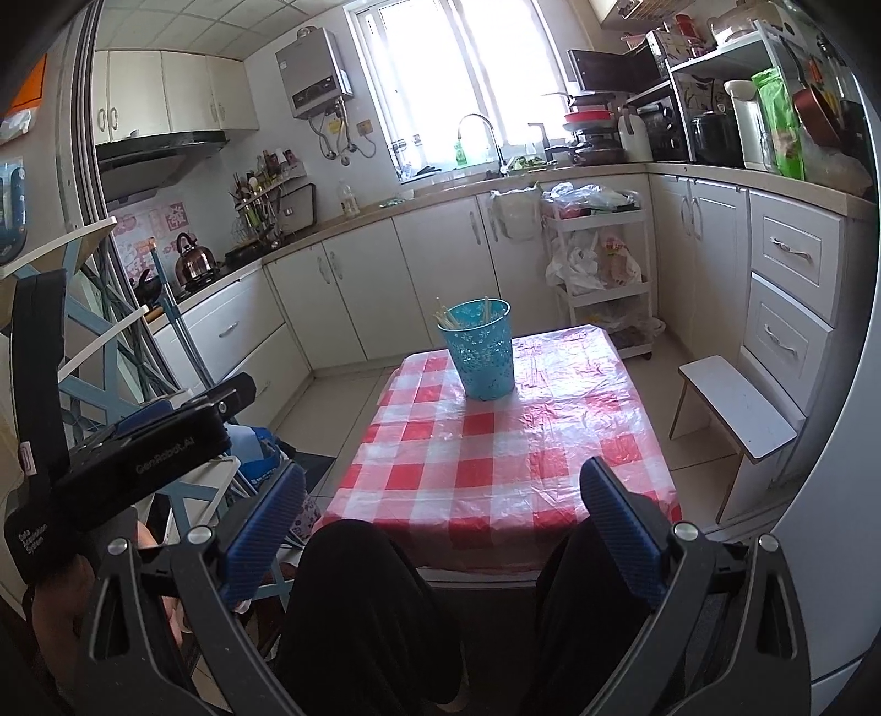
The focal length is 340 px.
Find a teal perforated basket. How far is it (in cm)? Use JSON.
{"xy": [482, 351], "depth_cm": 57.3}
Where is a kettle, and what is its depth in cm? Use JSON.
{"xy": [197, 267], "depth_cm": 134.7}
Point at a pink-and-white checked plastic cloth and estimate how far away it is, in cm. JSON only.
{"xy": [472, 486], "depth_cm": 46.5}
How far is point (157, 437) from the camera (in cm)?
9.0
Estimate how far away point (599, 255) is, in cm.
113.1
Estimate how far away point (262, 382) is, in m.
1.472
